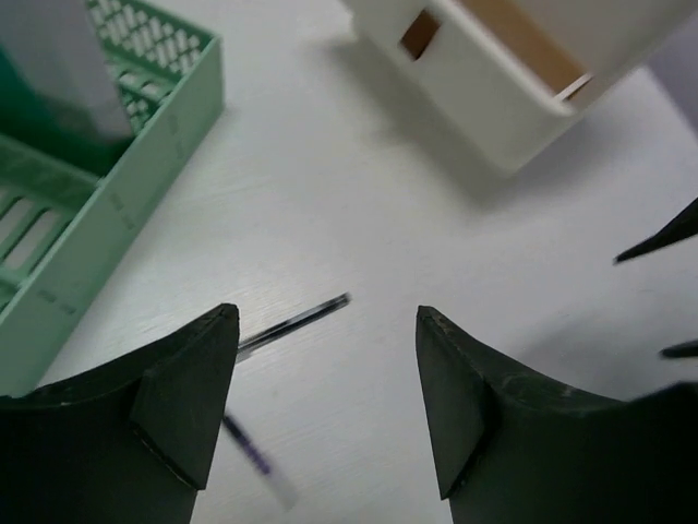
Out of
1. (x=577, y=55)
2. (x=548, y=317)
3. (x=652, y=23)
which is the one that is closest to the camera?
(x=652, y=23)

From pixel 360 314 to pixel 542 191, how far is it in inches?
10.46

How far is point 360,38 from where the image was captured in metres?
0.50

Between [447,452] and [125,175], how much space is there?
0.973 feet

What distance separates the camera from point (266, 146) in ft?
1.41

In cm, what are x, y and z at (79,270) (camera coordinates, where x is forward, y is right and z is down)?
(30.7, -18.9, 0.3)

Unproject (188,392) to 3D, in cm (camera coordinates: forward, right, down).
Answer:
(10.3, -3.7, 3.1)

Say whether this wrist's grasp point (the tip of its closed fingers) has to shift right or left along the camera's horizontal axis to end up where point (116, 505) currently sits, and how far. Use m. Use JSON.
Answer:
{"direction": "left", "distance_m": 0.034}

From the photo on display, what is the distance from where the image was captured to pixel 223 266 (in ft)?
1.24

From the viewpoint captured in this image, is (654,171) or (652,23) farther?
(654,171)

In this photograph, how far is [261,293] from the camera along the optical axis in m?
0.38

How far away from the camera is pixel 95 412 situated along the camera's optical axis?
0.214 ft

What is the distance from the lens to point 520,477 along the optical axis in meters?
0.06

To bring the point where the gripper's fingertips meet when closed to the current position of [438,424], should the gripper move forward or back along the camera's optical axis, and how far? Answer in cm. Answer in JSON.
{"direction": "back", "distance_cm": 3.6}

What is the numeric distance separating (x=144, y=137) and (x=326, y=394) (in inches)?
9.68

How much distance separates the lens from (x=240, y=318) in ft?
1.21

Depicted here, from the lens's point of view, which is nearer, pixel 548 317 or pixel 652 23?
pixel 652 23

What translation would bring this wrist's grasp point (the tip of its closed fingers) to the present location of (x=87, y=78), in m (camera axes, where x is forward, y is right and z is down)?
(0.093, -0.140, -0.124)

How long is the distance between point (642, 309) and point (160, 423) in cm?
52.1

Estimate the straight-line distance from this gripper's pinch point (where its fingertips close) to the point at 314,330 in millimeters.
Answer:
232

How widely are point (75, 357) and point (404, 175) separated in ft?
1.12

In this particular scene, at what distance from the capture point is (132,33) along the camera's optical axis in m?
0.39

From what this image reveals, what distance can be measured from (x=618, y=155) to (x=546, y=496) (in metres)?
0.59

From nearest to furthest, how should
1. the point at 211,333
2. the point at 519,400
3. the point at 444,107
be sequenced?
the point at 519,400 < the point at 211,333 < the point at 444,107

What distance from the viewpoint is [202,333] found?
0.11 meters

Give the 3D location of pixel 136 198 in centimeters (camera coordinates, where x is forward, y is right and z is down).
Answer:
(34.0, -16.3, -5.4)

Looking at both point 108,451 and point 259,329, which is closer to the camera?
point 108,451
